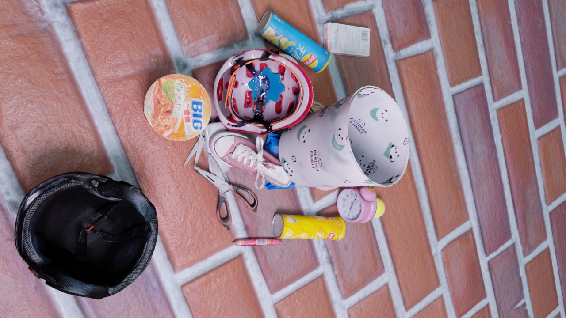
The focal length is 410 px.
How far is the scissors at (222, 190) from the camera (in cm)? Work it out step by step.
Opposite edges: (198, 166), (228, 229)
Real span across the line of sight ≈ 18.5 cm
Apparent span = √((228 − 198)² + (229 − 166)²) = 70 px
Distance from the camera = focal length × real span ÷ apparent span = 410 × 18.5 ÷ 70 = 108.4 cm
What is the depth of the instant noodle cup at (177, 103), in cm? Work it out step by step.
Opposite edges: (144, 107), (211, 107)
Real span across the line of sight ≈ 15.9 cm
Apparent span = 211 − 144 = 67 px
Distance from the camera = focal length × real span ÷ apparent span = 410 × 15.9 ÷ 67 = 97.3 cm
